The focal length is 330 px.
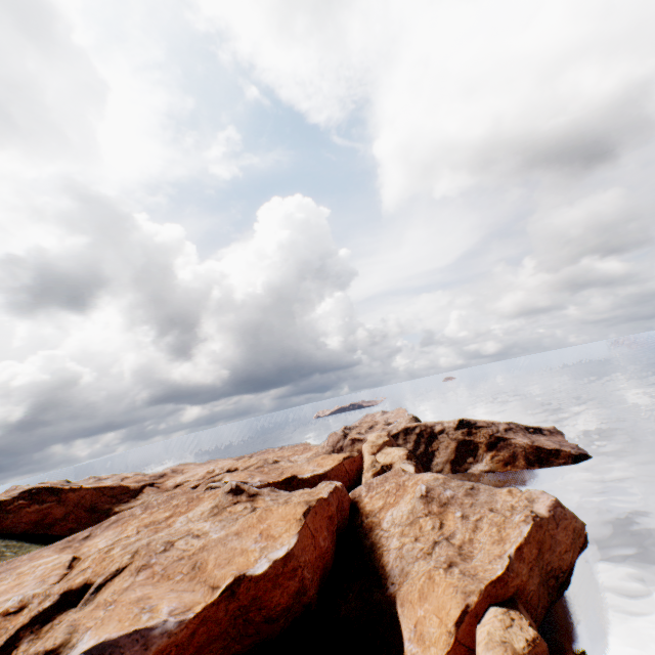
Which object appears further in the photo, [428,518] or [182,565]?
[428,518]

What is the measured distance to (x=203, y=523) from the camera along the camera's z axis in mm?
38938

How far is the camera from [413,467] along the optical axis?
58.1 m

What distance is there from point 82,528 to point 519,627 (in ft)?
202

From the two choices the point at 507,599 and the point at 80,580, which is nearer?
the point at 507,599

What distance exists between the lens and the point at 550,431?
246 feet

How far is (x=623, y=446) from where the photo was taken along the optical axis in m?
60.4

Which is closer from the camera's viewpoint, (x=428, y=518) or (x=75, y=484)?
(x=428, y=518)

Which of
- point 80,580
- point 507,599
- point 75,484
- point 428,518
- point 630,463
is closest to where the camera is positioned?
point 507,599

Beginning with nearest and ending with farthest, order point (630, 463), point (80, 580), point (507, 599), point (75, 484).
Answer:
point (507, 599) < point (80, 580) < point (630, 463) < point (75, 484)

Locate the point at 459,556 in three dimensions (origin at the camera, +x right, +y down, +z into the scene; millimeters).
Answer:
(12147, 21128, 30250)

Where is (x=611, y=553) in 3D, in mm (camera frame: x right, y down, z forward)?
(29484, 23428, 34000)

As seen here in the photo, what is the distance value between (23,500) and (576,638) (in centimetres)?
7213

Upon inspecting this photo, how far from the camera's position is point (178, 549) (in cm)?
3150

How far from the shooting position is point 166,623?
2092 cm

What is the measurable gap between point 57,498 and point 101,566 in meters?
34.5

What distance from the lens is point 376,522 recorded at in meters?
42.8

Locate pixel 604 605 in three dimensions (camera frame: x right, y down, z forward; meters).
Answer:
(23.67, 23.76, 28.00)

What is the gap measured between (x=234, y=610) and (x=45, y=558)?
2851 cm

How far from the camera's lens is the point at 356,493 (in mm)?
50031

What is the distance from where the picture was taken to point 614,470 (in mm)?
52094

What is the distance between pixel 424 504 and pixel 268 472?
35648 millimetres

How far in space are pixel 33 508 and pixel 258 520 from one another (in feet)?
144
